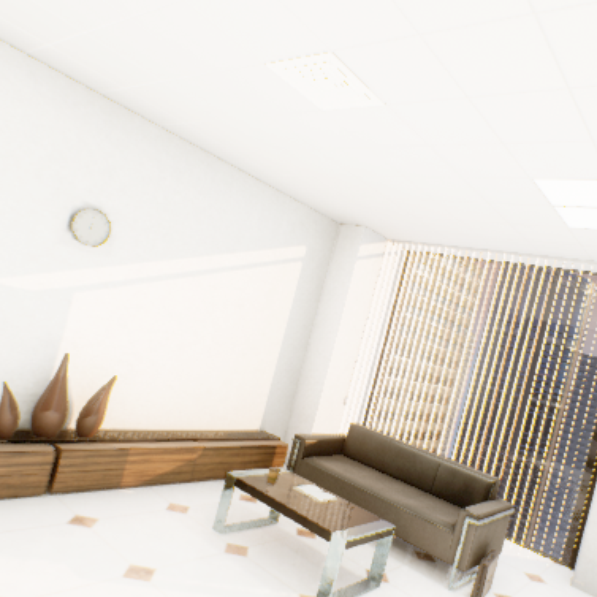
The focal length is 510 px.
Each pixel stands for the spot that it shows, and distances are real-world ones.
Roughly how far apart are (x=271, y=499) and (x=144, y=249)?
95.0 inches

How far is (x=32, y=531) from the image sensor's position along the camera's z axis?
132 inches

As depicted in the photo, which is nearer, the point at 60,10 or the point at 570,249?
the point at 60,10

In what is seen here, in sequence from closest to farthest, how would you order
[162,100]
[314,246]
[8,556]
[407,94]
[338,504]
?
1. [407,94]
2. [8,556]
3. [338,504]
4. [162,100]
5. [314,246]

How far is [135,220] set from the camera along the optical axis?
4.56 meters

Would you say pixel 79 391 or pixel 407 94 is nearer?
pixel 407 94

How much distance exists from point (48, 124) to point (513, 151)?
10.7 feet

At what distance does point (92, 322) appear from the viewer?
14.5 ft

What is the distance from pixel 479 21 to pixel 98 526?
3720 millimetres

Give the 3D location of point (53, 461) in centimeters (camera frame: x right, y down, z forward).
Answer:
(-176, 121, 390)

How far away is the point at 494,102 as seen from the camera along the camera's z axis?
2.49 metres

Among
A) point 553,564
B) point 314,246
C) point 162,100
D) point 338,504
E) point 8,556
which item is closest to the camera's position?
point 8,556

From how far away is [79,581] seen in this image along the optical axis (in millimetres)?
2894

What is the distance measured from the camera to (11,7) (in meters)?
3.21

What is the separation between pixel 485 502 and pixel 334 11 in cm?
370

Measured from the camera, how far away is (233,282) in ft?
17.6

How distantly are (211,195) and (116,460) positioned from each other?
2.49 m

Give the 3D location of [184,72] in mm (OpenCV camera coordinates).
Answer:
(-664, -1366, 3329)

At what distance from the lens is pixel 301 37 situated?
2.51 meters

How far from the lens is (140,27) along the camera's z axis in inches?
116

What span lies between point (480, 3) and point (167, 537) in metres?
3.64

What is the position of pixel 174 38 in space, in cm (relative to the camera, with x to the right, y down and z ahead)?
(-63, -138, 294)

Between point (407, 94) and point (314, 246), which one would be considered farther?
point (314, 246)
